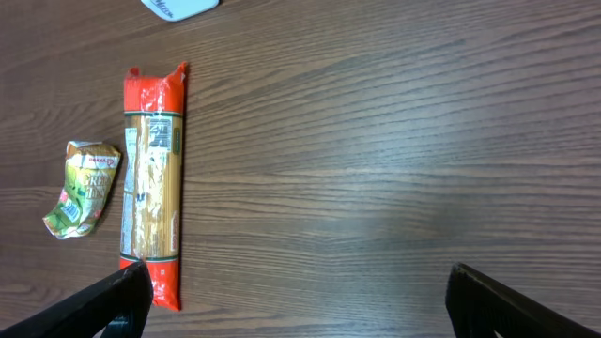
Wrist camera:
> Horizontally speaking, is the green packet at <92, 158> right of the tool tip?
No
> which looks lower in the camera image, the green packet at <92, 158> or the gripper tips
The gripper tips
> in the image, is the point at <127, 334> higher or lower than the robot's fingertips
Lower
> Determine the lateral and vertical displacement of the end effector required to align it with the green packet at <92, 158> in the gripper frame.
10.7 in left, then 3.3 in down
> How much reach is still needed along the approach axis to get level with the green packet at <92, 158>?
11.6 in
